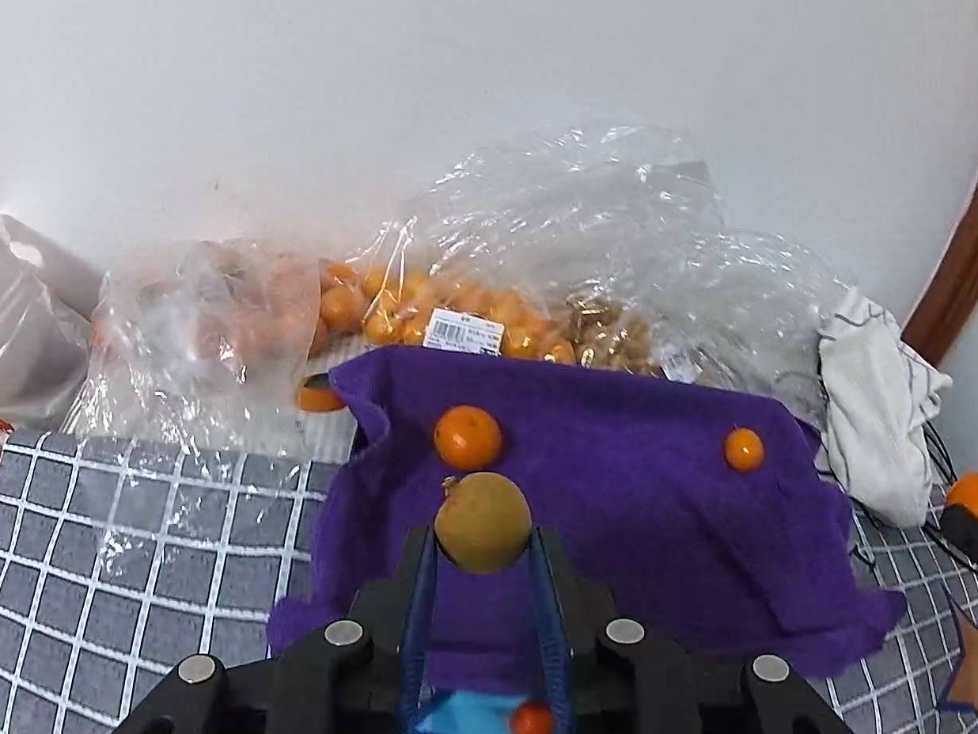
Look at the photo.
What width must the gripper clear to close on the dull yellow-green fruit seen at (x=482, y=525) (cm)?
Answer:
2.3 cm
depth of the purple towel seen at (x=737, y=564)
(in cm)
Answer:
28.1 cm
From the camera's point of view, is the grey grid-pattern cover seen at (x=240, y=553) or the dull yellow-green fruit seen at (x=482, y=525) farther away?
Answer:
the grey grid-pattern cover
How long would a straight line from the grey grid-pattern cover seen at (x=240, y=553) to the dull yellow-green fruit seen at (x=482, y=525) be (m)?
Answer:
0.196 m
